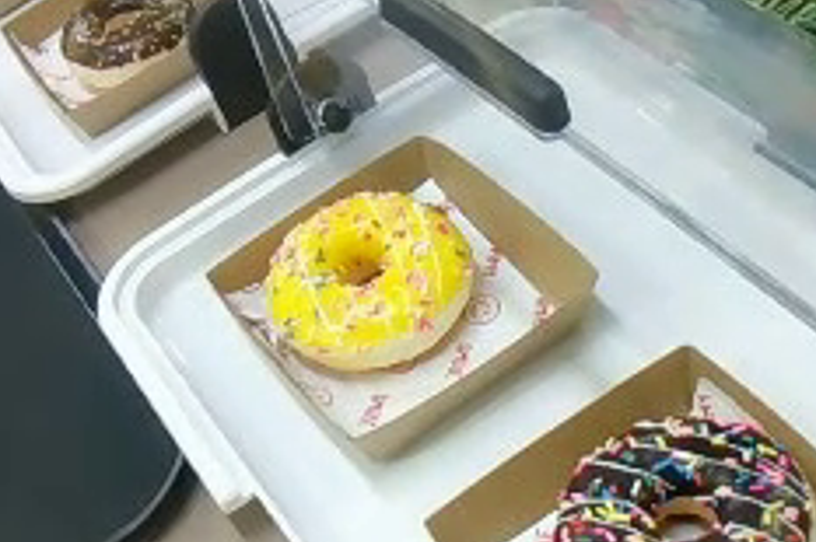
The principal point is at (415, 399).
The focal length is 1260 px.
### Give the yellow-glazed donut's coordinates in the camera frame, in centimetres, with axes x right, y up, z backward.
(-2.1, 5.6, -57.4)

